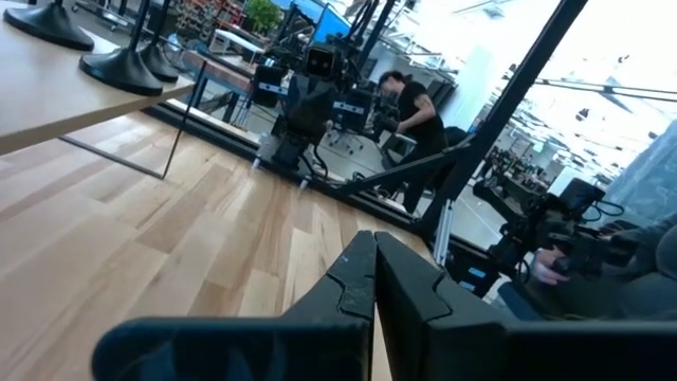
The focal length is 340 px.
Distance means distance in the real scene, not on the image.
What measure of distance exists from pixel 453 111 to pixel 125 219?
448.5 cm

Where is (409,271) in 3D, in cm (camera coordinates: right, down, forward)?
(1.5, 1.7, 7.7)

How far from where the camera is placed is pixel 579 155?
395.1 cm

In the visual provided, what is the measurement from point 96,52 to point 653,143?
9.506 feet

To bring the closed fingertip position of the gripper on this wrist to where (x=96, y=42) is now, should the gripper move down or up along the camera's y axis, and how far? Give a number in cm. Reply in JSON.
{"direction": "up", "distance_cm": 19.7}

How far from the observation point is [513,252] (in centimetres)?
89.1

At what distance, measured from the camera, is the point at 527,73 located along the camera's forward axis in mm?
697

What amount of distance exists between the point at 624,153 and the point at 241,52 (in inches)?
162.39

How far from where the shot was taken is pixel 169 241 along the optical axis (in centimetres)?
39.1

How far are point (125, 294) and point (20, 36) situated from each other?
0.246 meters

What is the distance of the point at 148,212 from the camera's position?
418 mm

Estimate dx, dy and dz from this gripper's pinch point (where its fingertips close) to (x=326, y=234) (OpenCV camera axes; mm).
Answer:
(-36, 53, 497)

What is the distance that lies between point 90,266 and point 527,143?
4.642 meters

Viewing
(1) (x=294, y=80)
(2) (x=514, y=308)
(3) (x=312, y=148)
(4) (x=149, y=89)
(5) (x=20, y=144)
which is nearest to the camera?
(5) (x=20, y=144)

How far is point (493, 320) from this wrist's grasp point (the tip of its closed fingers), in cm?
5.6

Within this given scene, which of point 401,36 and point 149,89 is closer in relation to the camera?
point 149,89

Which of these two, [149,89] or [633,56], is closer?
[149,89]

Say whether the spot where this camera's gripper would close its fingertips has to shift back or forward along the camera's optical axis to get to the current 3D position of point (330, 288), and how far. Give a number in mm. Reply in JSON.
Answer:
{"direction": "back", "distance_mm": 40}

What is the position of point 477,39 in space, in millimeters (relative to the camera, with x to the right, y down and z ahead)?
(1678, -1890, 4176)

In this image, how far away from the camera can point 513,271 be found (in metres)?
0.905

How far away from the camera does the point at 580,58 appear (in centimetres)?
392.3

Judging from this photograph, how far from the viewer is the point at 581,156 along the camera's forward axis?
3.943 meters

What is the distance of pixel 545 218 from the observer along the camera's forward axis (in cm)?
79.9

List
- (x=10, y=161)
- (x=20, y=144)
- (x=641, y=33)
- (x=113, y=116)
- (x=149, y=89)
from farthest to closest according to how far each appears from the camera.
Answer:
(x=641, y=33) → (x=10, y=161) → (x=149, y=89) → (x=113, y=116) → (x=20, y=144)

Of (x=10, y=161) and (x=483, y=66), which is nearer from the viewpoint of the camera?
(x=10, y=161)

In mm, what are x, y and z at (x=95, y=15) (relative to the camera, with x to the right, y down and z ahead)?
(-3292, -2394, 4546)

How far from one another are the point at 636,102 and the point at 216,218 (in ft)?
15.640
